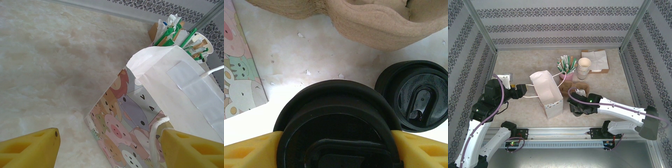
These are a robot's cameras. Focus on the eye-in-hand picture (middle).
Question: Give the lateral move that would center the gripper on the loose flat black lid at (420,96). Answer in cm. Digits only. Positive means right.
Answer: 9.5

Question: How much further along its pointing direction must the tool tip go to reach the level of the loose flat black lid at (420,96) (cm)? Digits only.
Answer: 6.4

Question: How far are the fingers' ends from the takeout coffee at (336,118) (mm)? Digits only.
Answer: 26

